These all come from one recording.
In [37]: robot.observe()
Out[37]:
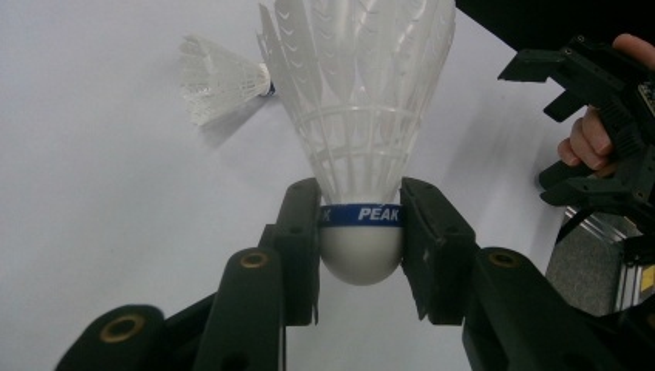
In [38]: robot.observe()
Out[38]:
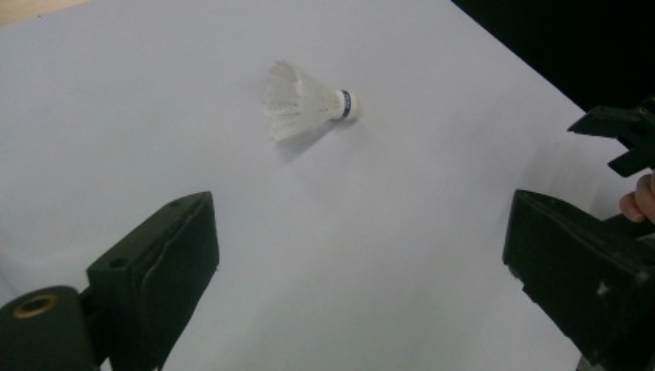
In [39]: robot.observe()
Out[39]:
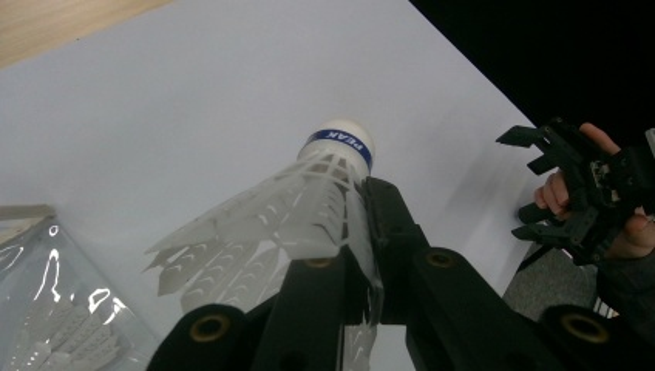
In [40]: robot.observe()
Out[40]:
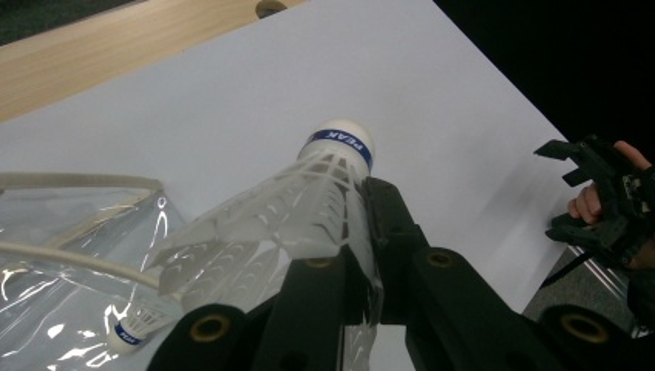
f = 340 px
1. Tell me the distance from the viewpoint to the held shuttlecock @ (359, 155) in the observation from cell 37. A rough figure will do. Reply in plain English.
84 millimetres from the camera.
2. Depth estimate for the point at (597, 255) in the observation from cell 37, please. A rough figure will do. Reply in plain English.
Depth: 1209 millimetres.
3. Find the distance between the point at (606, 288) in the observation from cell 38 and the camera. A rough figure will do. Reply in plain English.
About 64 millimetres from the camera.
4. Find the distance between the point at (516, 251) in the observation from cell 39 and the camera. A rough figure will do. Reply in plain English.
Around 410 millimetres.
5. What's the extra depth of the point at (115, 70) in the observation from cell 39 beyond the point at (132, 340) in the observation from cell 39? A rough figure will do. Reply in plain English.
Looks like 67 millimetres.
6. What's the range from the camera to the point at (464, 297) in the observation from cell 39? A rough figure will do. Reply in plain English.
About 61 millimetres.
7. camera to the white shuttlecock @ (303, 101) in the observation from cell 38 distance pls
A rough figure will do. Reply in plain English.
Its depth is about 243 millimetres.
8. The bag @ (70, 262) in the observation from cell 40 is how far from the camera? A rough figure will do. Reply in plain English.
Estimated at 136 millimetres.
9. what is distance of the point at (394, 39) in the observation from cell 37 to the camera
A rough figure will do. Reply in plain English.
79 millimetres, roughly.
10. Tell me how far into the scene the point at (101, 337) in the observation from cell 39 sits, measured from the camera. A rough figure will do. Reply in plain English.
253 millimetres or so.
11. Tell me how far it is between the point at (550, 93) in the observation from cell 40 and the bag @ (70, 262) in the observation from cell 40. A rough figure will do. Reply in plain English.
approx 707 millimetres
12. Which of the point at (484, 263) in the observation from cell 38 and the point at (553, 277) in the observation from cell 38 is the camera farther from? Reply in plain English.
the point at (484, 263) in the observation from cell 38
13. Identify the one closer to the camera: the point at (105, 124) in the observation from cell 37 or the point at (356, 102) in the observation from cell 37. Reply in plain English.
Going with the point at (356, 102) in the observation from cell 37.
